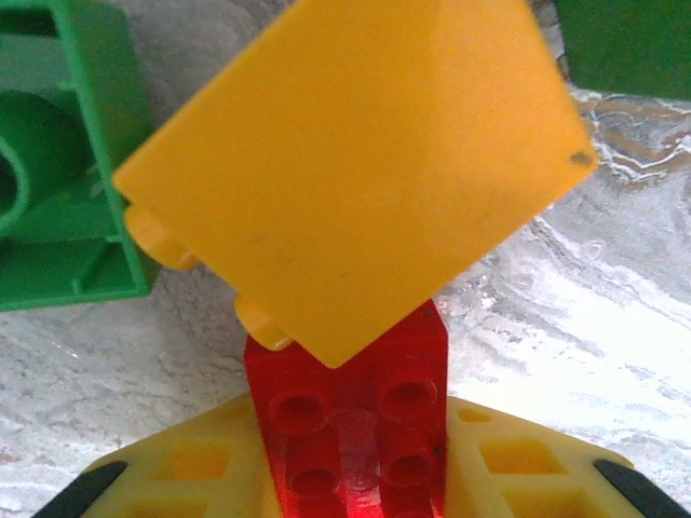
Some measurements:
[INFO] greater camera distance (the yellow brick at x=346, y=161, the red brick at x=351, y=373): the red brick
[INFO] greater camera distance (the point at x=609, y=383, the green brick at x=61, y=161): the point at x=609, y=383
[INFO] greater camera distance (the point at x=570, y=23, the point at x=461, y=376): the point at x=461, y=376
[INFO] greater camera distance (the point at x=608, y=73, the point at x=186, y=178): the point at x=608, y=73
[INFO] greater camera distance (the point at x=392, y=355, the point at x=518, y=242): the point at x=518, y=242
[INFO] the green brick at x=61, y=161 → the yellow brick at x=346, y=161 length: 37 millimeters
